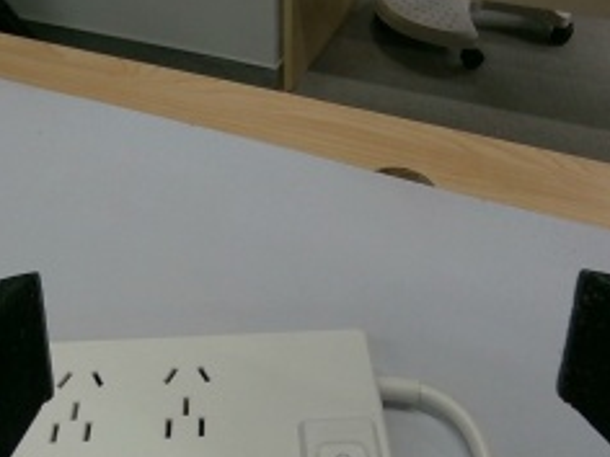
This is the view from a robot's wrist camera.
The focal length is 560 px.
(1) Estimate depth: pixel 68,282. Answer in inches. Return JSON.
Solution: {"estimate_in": 11.4}
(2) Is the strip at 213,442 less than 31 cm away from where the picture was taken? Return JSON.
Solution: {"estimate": true}
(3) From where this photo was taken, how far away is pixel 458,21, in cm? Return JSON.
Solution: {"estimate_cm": 170.7}
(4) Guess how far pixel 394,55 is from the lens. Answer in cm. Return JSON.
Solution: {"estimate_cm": 174.2}
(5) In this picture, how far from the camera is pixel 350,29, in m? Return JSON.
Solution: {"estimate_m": 1.871}
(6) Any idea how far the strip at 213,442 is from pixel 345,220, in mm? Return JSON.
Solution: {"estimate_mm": 163}
